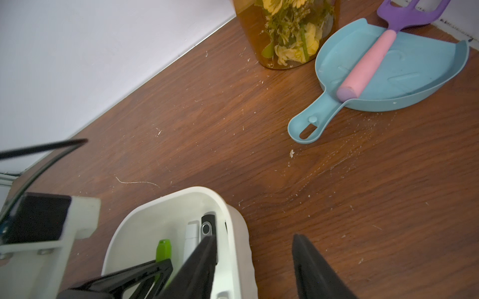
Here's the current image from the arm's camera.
Tell me how the hand must move, in its own frame, to be at the teal dustpan at pixel <421, 62>.
0.206m to the right, 0.087m up, 0.162m forward.
